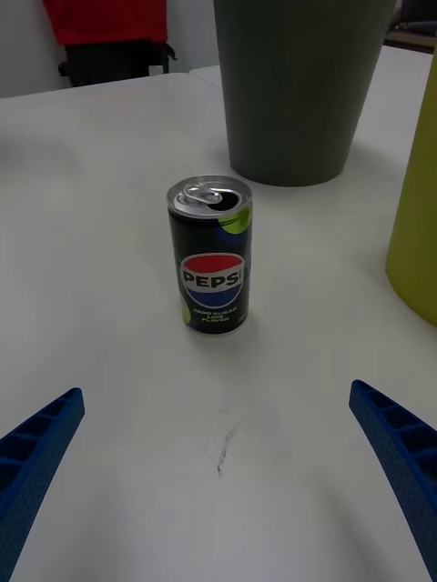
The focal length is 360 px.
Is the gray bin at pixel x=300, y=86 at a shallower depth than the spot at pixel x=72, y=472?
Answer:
No
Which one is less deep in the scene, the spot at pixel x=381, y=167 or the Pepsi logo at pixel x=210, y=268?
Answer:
The Pepsi logo at pixel x=210, y=268
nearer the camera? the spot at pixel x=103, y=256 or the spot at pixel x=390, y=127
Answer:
The spot at pixel x=103, y=256
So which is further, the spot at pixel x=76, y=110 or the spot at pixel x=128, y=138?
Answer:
The spot at pixel x=76, y=110
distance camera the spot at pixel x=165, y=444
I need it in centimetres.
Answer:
20.6 cm
